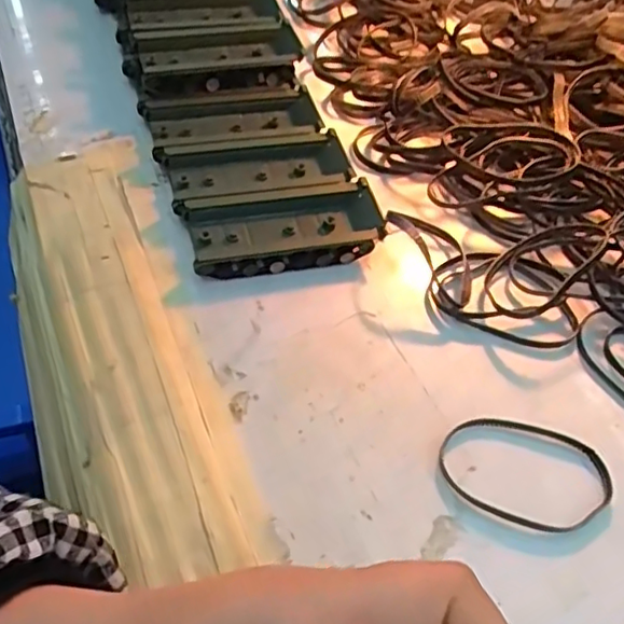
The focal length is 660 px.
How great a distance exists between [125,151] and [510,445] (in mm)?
262

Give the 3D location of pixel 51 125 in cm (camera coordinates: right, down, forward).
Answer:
(-15.6, -11.1, 38.3)

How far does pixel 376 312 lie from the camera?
12.82 inches

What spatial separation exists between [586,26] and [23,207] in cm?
36.7

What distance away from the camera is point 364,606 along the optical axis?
158mm

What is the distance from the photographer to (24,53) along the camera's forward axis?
1.432 feet

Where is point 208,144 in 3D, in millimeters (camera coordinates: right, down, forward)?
(-59, -95, 370)

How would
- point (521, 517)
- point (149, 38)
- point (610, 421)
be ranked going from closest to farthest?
point (521, 517)
point (610, 421)
point (149, 38)

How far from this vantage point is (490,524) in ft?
0.871

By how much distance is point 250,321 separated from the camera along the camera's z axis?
312 mm

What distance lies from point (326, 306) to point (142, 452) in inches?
4.52

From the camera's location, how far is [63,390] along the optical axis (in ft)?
0.907

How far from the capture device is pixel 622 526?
0.269 meters

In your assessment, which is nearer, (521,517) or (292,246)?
(521,517)

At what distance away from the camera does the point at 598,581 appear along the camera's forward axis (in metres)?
0.258

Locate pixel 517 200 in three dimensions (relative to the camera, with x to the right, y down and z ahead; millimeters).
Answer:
(111, -60, 362)

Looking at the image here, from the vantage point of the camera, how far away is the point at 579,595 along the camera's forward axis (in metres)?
0.253

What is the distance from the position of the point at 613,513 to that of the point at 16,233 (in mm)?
312

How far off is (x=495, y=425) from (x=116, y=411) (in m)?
0.162

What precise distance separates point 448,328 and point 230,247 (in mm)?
115

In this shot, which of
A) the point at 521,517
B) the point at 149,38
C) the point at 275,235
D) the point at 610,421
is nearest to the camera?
the point at 521,517

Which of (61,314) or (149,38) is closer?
(61,314)
